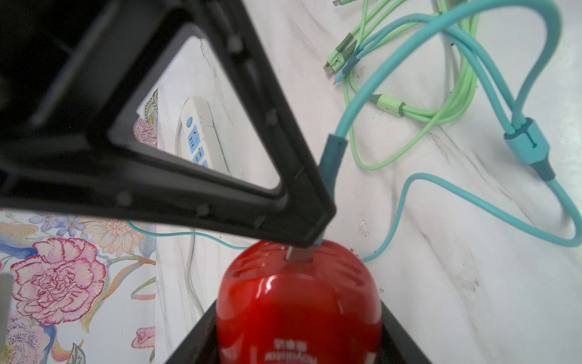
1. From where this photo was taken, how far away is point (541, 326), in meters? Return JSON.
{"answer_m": 0.131}
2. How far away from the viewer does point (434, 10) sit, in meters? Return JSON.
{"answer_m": 0.173}
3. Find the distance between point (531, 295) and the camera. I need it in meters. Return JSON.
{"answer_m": 0.134}
